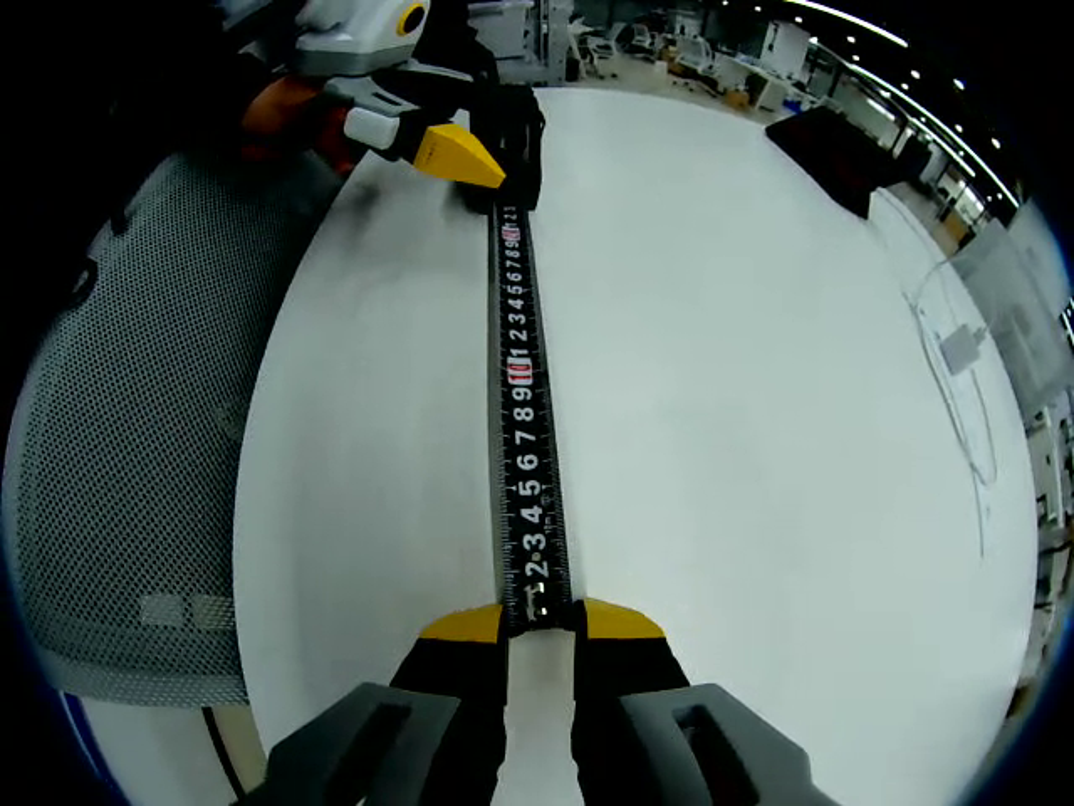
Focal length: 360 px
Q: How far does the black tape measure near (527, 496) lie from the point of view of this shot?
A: 11.9 centimeters
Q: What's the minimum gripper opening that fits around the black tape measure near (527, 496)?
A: 2.3 centimeters
